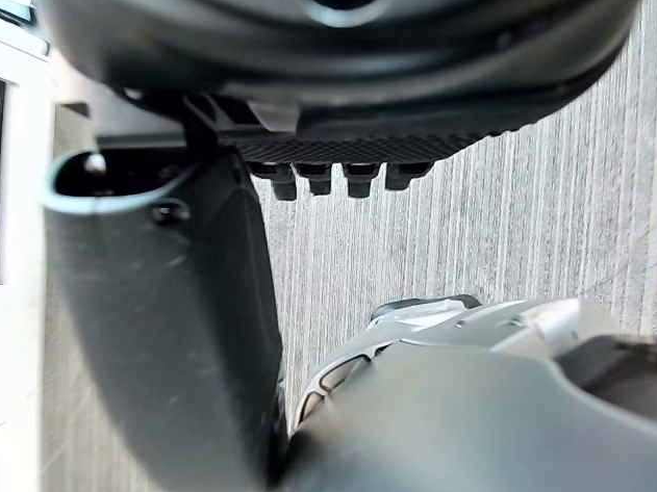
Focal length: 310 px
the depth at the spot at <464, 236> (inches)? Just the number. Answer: 21.4
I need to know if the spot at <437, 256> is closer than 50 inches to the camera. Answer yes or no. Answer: Yes.
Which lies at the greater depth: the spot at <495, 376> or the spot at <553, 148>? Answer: spot at <553, 148>
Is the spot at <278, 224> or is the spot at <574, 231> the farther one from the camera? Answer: spot at <278, 224>
